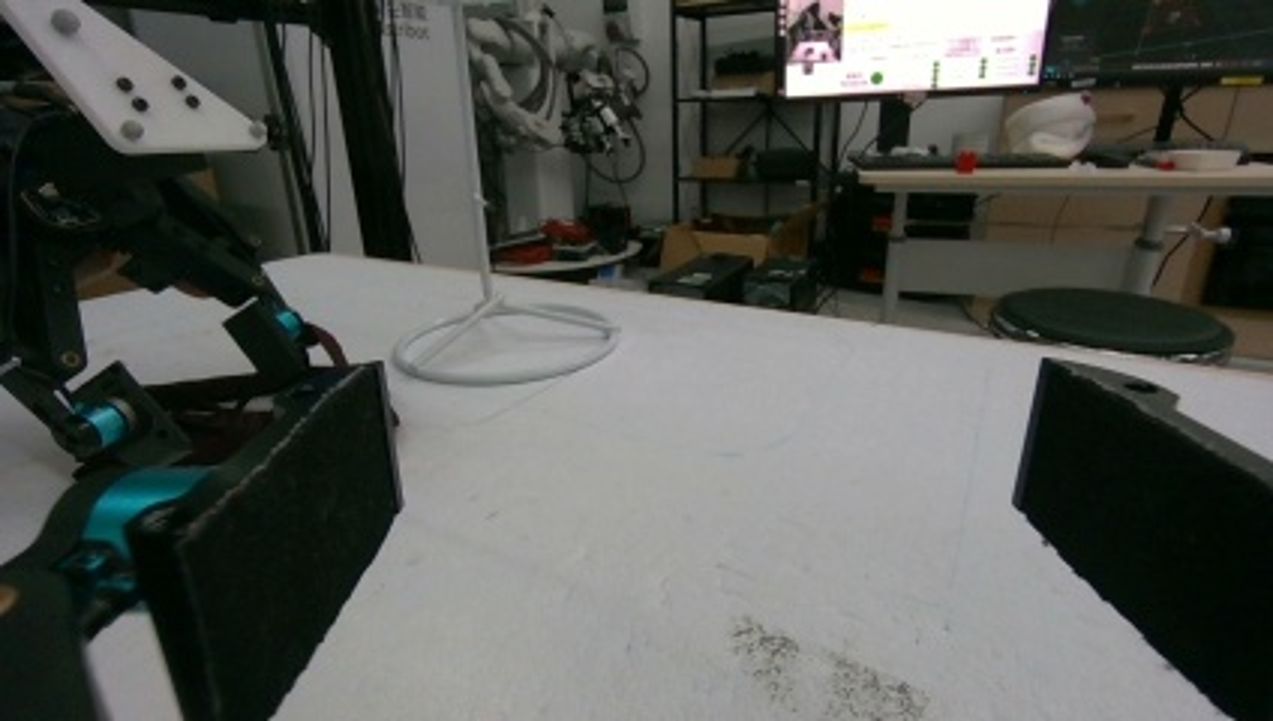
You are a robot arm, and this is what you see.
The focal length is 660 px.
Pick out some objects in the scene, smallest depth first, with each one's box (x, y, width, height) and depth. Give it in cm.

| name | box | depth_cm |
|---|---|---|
| white desk | [0, 258, 1273, 463] | 23.3 |
| white wire stand | [393, 0, 225, 385] | 39.9 |
| black round stool | [991, 288, 243, 76] | 96.9 |
| computer monitor | [775, 0, 276, 99] | 158.3 |
| white desk | [859, 162, 414, 159] | 170.2 |
| cardboard box | [661, 222, 111, 48] | 246.1 |
| cardboard box | [772, 201, 54, 57] | 254.5 |
| cardboard box | [712, 72, 66, 24] | 287.7 |
| cardboard box | [691, 156, 51, 24] | 292.2 |

